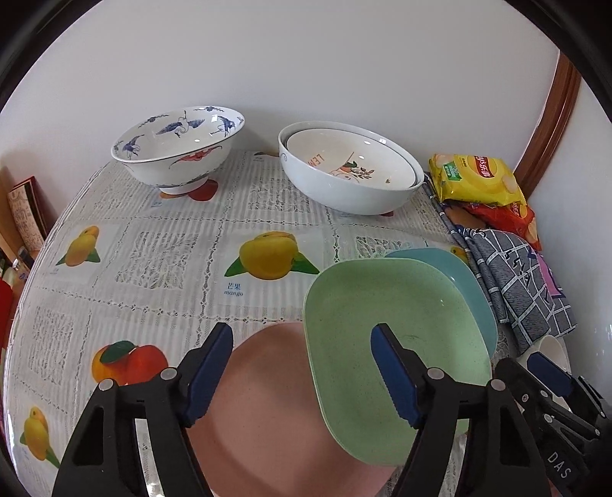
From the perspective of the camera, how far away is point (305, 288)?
0.700 ft

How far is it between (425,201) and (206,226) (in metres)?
0.338

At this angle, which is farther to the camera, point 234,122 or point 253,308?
point 234,122

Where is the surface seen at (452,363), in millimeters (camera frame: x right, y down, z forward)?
(116, 87, 142)

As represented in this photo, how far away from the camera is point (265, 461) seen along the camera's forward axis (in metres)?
0.110

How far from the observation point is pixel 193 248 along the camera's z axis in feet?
0.727

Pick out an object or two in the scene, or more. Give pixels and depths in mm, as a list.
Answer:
- pink plate (268, 405): 137 mm
- green plate (357, 302): 165 mm

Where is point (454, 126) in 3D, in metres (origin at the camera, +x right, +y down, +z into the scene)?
(0.300, -0.254, 0.362)

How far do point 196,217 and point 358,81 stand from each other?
32.4 cm

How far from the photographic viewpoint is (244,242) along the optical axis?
232 mm

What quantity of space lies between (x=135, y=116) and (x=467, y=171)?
584 millimetres

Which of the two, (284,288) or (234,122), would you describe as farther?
(234,122)

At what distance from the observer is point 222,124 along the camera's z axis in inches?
11.80

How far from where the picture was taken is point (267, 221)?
263 mm

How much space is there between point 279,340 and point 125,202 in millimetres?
282

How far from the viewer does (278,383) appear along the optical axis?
146 mm

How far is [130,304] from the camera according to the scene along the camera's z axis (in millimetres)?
169

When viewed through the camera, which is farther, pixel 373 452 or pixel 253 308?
pixel 253 308
